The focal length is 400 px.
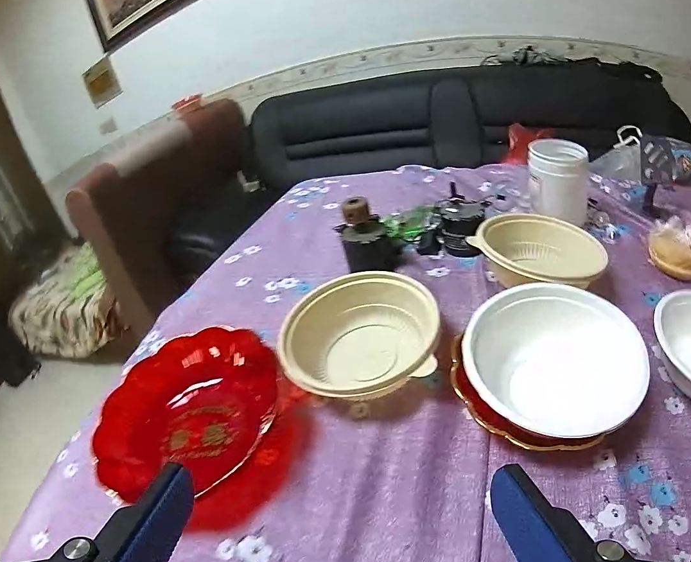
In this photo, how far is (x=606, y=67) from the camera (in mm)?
1151

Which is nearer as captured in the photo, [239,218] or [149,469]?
[149,469]

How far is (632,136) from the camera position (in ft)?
3.599

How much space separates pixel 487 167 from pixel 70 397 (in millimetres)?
2201

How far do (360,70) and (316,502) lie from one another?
1777mm

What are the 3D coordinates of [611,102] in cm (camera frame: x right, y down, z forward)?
(98.3, -73.2, 113.6)

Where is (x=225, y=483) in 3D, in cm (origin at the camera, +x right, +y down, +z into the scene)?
(-10.3, 16.7, 28.9)

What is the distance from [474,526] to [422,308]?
20.1 cm

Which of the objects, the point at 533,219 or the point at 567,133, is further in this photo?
the point at 567,133

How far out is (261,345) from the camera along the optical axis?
36.6cm

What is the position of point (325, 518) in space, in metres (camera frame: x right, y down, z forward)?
(-0.014, 0.173, 0.251)

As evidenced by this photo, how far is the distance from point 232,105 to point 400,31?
88.7 cm

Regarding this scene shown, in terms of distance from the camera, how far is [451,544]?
21.4 cm

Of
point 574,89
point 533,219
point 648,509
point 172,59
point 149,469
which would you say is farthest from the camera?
point 172,59

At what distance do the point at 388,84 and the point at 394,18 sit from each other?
0.353 meters

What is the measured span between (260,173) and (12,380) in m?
2.283

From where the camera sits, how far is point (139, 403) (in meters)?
0.342

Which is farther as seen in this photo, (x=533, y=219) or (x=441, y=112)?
(x=441, y=112)

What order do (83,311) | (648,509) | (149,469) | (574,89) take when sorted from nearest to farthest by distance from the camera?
(648,509), (149,469), (574,89), (83,311)

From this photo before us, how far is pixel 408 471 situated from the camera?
0.270 metres

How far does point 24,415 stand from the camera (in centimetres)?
171.8

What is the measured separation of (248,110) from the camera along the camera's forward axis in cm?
189.2

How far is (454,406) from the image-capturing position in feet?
1.016
